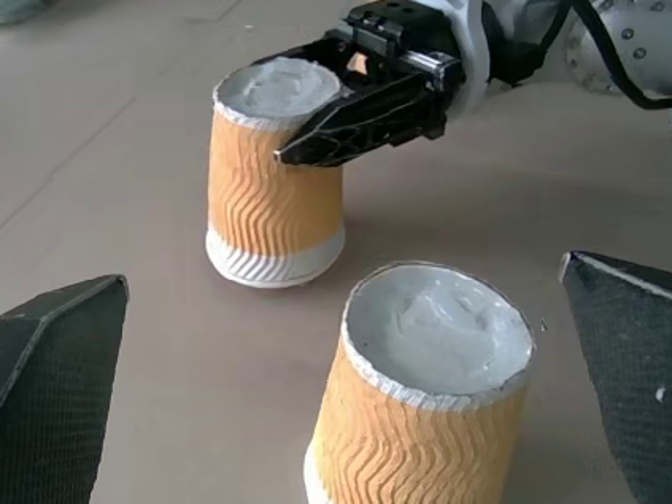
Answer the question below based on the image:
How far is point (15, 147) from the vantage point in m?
0.388

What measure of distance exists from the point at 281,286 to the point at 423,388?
0.143m

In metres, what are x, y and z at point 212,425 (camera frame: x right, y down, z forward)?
(-0.049, 0.069, 0.245)

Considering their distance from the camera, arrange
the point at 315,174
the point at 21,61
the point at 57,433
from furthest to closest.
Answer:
the point at 21,61 > the point at 315,174 > the point at 57,433

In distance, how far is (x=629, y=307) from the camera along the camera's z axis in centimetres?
8.5

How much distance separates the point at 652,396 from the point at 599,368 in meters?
0.014

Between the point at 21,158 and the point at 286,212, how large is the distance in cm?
20.8

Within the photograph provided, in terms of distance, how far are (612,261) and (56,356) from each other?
0.073 m

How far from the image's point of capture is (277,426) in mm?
246

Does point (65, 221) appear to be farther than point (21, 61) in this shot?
No

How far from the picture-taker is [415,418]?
6.54 inches

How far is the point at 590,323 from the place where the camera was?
0.097 metres

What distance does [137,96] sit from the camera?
17.37 inches

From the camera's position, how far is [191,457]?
0.234m

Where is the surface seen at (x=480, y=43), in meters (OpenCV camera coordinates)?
(0.064, -0.093, 0.284)

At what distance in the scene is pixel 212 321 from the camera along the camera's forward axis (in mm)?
284

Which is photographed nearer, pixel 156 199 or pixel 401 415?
pixel 401 415

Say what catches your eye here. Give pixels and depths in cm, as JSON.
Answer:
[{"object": "paper cups", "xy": [275, 191], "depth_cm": 26.9}]
